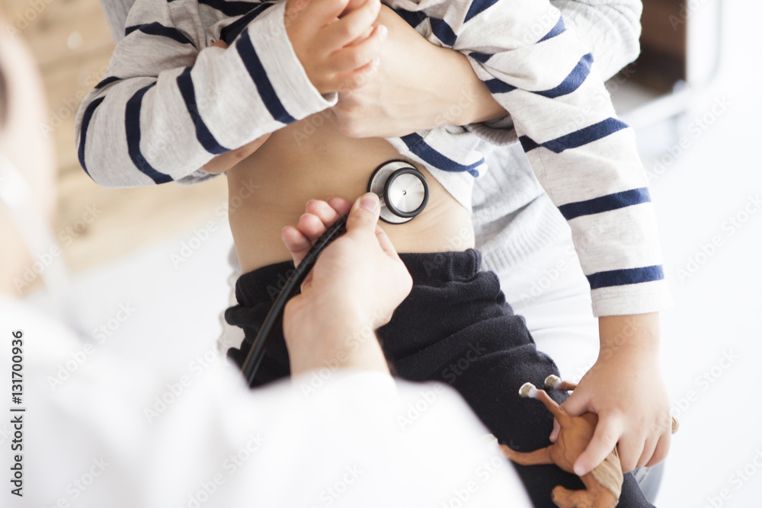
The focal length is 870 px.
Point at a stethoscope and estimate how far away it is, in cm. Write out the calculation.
Pixel: (395, 209)
Edge pixels: (242, 369), (414, 168)
Size in the image = sqrt((414 - 242)**2 + (369 - 168)**2) = 265 px
Physical size ~ 19.1 cm
Depth = focal length * physical size / size in the image = 870 * 19.1 / 265 = 62.7 cm
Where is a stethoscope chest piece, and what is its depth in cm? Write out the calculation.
Pixel: (399, 191)
Edge pixels: (388, 162), (410, 218)
Size in the image = sqrt((410 - 388)**2 + (218 - 162)**2) = 60 px
Physical size ~ 4.4 cm
Depth = focal length * physical size / size in the image = 870 * 4.4 / 60 = 63.8 cm
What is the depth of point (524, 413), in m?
0.591
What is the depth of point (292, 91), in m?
0.535
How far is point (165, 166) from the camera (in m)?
0.581
